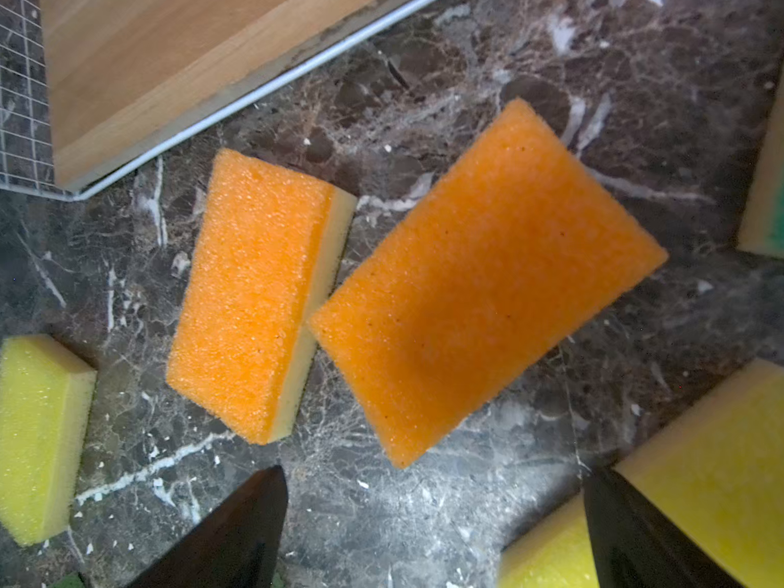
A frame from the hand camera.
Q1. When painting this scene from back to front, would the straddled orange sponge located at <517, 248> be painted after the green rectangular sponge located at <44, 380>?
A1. yes

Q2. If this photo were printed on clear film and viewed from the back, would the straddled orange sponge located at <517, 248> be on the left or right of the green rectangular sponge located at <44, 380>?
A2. left

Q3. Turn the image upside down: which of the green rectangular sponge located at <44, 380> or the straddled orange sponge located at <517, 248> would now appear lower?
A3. the straddled orange sponge

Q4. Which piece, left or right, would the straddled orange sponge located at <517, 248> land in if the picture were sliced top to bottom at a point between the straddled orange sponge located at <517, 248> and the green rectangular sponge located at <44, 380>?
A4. right

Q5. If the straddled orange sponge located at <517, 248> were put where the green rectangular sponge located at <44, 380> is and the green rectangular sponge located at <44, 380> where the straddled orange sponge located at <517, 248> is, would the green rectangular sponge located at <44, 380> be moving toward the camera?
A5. yes

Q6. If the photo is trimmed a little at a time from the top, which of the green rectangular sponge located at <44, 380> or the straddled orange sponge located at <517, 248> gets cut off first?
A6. the straddled orange sponge

